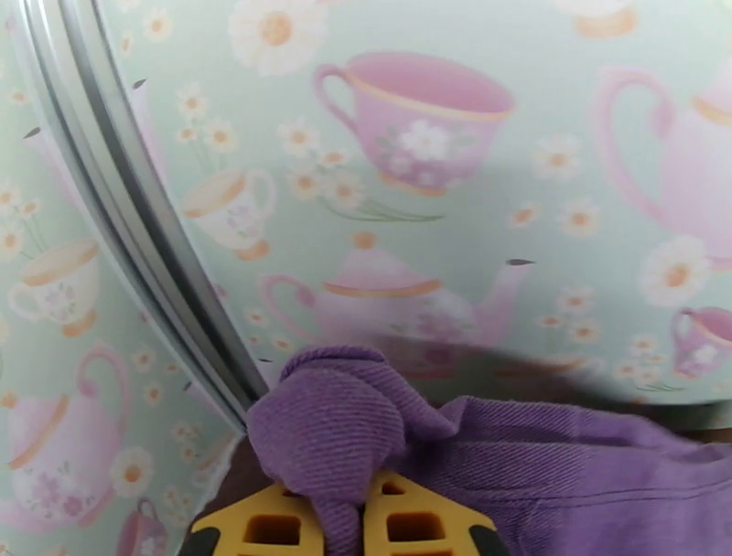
How much distance separates the camera from the surface at 81,272 (cm)? Answer: 17.1
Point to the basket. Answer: Not in frame
Need depth of the metal corner post at 128,238 from the camera. Use cm. Answer: 17.5
Any idea how far the surface at 534,200 is from the surface at 537,341 (cm)? Answer: 7.4
